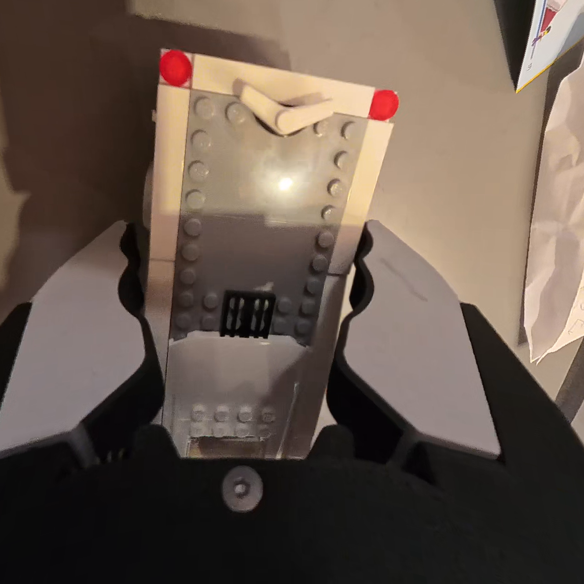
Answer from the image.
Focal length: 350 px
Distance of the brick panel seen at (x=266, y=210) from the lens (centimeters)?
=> 9.9 cm
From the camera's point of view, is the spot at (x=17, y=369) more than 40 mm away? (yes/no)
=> yes
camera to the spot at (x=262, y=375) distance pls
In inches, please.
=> 4.9 in
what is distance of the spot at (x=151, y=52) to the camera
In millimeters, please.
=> 128 mm
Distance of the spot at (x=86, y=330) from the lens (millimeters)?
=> 76 mm
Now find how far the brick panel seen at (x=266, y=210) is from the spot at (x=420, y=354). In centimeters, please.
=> 5.3 cm
